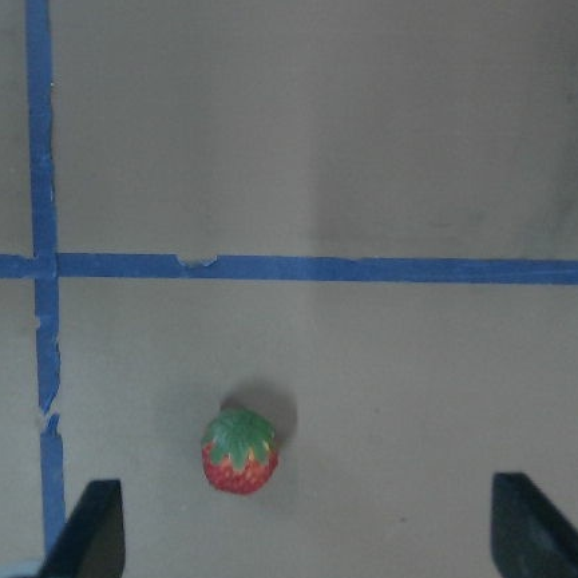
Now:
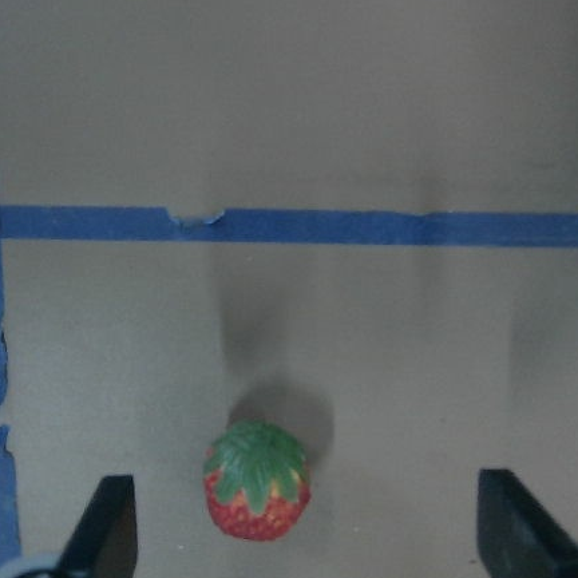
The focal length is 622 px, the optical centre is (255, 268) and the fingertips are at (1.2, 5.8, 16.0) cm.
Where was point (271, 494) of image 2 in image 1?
[249, 458]
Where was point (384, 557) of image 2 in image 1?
[336, 514]
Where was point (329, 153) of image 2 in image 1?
[290, 216]
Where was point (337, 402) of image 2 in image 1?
[299, 396]
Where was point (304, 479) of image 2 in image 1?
[272, 448]
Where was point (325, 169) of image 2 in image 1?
[288, 227]
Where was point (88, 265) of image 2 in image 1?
[120, 296]
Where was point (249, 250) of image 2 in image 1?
[235, 285]
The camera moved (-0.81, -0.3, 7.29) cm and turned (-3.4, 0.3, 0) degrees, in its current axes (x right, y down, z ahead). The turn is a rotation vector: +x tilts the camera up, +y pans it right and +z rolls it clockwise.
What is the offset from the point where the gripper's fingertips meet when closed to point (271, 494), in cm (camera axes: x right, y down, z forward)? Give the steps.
Same point in image 1: (249, 458)
Lens distortion: small
Corrected for the turn = (249, 458) rotated by (3.4, -0.3, 0) degrees = (246, 418)
Shift in y = 418 − 494 = -76 px
Pixels from centre = 418 − 268 = 150 px
Depth = (focal length × move down − pixels from centre × move ahead) / shift = (622 × (-0.3) − 150 × 7.29) / (-76) = (-186.6 − 1093.5) / (-76) = -1280.1 / (-76) = 16.8 cm
Right of the camera = (x − centre x) × depth / focal length = (271 − 255) × 16.8 / 622 = 0.4 cm
Down from the camera = (y − centre y) × depth / focal length = (494 − 268) × 16.8 / 622 = 6.1 cm
Offset = (right, down, depth) − fingertips = (0.4, 6.1, 16.8) − (1.2, 5.8, 16.0) = (-0.8, 0.3, 0.8) cm
Between the fingers? maybe
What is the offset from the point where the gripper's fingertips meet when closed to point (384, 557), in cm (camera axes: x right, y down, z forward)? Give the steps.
Same point in image 1: (336, 514)
Lens distortion: small
Corrected for the turn = (336, 514) rotated by (3.4, -0.3, 0) degrees = (331, 472)
Shift in y = 472 − 557 = -85 px
Pixels from centre = 472 − 268 = 204 px
Depth = (focal length × move down − pixels from centre × move ahead) / shift = (622 × (-0.3) − 204 × 7.29) / (-85) = (-186.6 − 1487.16) / (-85) = -1673.76 / (-85) = 19.7 cm
Right of the camera = (x − centre x) × depth / focal length = (384 − 255) × 19.7 / 622 = 4.1 cm
Down from the camera = (y − centre y) × depth / focal length = (557 − 268) × 19.7 / 622 = 9.2 cm
Offset = (right, down, depth) − fingertips = (4.1, 9.2, 19.7) − (1.2, 5.8, 16.0) = (2.9, 3.4, 3.7) cm
Between the fingers? no
